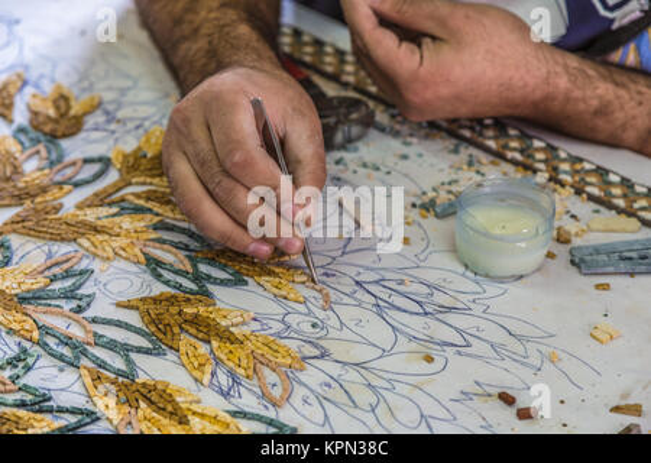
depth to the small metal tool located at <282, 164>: 24 inches
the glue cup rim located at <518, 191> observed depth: 25 inches
